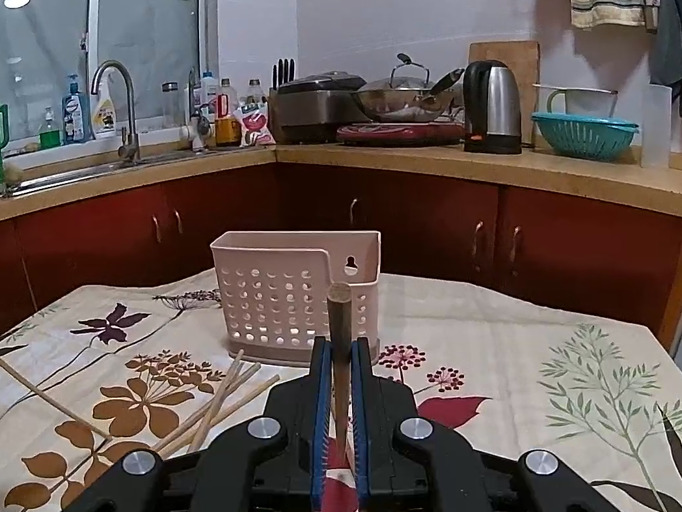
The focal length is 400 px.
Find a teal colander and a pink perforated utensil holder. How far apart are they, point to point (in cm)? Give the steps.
Teal colander: at (585, 137), depth: about 81.0 cm
Pink perforated utensil holder: at (274, 275), depth: about 42.4 cm
Offset in the image plane: about 72.2 cm
Depth offset = 81.0 - 42.4 = 38.6 cm
Distance = sqrt(offset in the image plane^2 + depth offset^2) = sqrt(72.2^2 + 38.6^2) = 81.9 cm
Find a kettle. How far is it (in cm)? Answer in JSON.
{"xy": [491, 102], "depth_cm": 84.0}
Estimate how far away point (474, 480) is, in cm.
6.4
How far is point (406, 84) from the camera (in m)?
1.043
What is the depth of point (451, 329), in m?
0.517
